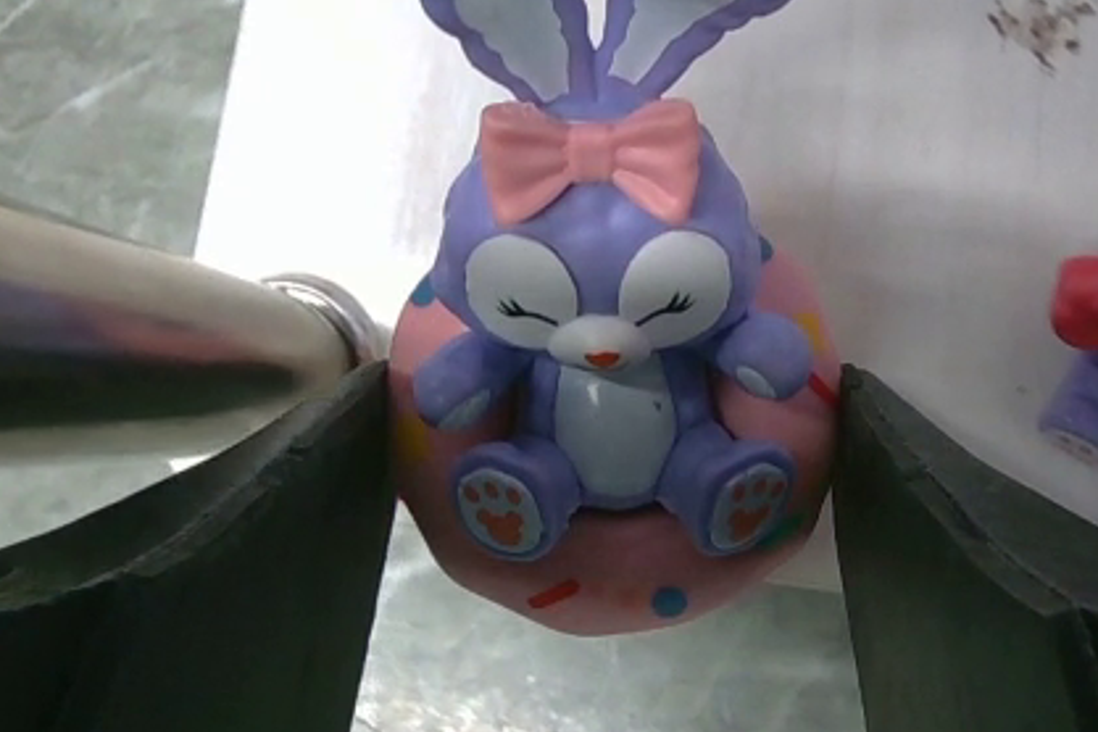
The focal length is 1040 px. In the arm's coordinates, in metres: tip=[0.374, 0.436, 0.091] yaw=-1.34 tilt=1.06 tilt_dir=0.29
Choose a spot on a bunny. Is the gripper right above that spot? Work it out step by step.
Bunny: pixel (596, 269)
Spot straight below the gripper: (612, 394)
Error right in the picture ≈ 0.005 m
Error up in the picture ≈ 0.011 m
Picture right, in the arm's axes = (cos(yaw), sin(yaw)) = (cos(-1.34), sin(-1.34)) = (0.229, -0.973)
Picture up, in the arm's axes = (-sin(yaw), cos(yaw)) = (0.973, 0.229)
Move = error right × picture right + error up × picture up = 0.005 × (0.229, -0.973) + 0.011 × (0.973, 0.229) = (0.012, -0.002) m
Goal = tip + move = (0.374, 0.436) + (0.012, -0.002) = (0.386, 0.434) m
Distance to move = √(0.012² + (-0.002)²) = 0.012 m
Lined up (within 0.02 m)? 0.012 < 0.02, so yes
